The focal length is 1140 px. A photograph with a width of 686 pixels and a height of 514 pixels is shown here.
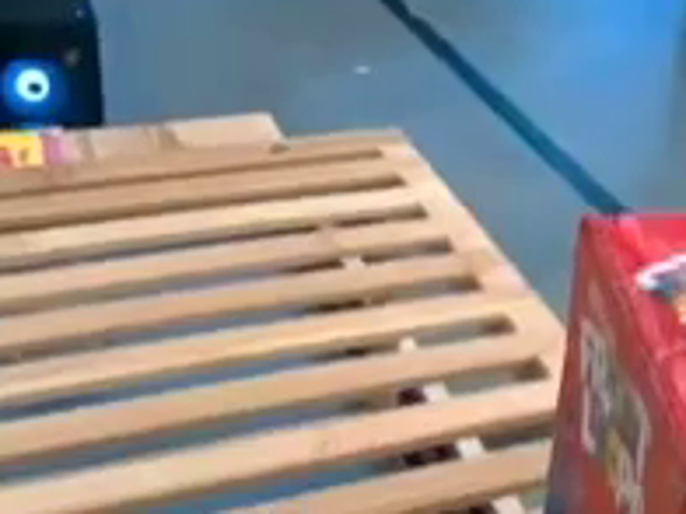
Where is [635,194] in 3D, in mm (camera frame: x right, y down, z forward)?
(711, -153, 2728)

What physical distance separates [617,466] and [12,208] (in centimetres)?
32.3

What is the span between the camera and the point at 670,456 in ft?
0.487

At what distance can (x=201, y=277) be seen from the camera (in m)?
0.411

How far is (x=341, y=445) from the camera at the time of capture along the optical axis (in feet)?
1.083

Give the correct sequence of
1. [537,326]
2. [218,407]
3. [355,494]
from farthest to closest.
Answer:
1. [537,326]
2. [218,407]
3. [355,494]

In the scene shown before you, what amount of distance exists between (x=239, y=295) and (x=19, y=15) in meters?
1.864

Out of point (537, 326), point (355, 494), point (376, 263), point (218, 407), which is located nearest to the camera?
point (355, 494)

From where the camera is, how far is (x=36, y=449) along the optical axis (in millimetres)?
328

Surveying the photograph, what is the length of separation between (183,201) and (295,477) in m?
0.161

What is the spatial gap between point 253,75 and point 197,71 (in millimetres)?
149

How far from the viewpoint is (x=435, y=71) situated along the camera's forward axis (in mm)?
3295

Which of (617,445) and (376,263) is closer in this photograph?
(617,445)

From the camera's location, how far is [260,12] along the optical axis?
11.969ft

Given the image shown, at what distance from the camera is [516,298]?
1.305 ft

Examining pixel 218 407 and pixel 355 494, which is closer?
pixel 355 494

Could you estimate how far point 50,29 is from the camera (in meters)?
2.122

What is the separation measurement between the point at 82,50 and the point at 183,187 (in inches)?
69.40

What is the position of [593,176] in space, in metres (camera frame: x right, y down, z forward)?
(0.620, -0.197, 2.785)

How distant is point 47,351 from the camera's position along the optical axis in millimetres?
376

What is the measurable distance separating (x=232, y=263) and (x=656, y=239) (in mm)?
246

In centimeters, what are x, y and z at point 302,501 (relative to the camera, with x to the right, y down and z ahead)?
(-1.0, 6.7, 31.0)
